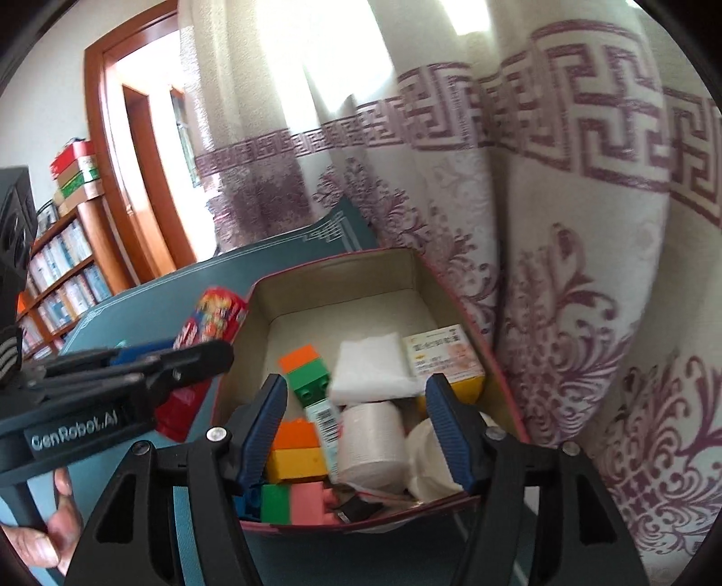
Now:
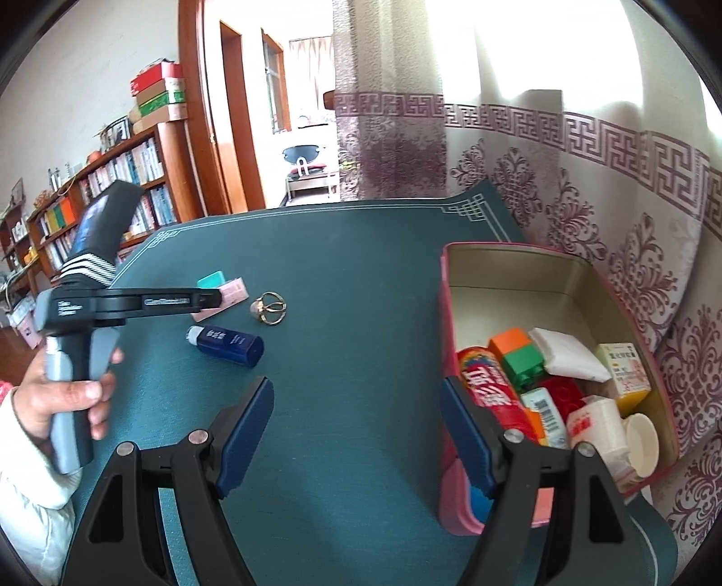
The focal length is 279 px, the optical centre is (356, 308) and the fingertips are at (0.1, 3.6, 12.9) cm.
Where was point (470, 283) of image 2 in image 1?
[307, 305]
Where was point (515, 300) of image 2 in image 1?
[354, 310]
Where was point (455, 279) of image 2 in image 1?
[285, 308]
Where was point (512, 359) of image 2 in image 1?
[291, 378]
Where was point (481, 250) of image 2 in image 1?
[295, 276]
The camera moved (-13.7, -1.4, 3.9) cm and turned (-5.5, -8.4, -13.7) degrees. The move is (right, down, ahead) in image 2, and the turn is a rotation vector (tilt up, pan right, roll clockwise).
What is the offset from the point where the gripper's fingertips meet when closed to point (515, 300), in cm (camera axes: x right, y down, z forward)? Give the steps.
Match in image 1: (354, 310)
Lens distortion: too large to triangulate
Depth: about 26.8 cm
Right of the camera: about 17.3 cm
Down from the camera: about -0.8 cm
From the fingertips = (right, down, depth) - fingertips = (17.3, -0.8, 26.8) - (0.1, 3.6, 12.9) = (17.2, -4.4, 13.9) cm
Between the fingers? no
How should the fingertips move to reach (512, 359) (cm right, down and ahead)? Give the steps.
Match in image 1: (291, 378)
Lens distortion: too large to triangulate
Depth: about 17.8 cm
Right of the camera: about 11.5 cm
Down from the camera: about 3.8 cm
From the fingertips = (right, down, depth) - fingertips = (11.5, 3.8, 17.8) - (0.1, 3.6, 12.9) = (11.4, 0.2, 4.9) cm
Between the fingers? no
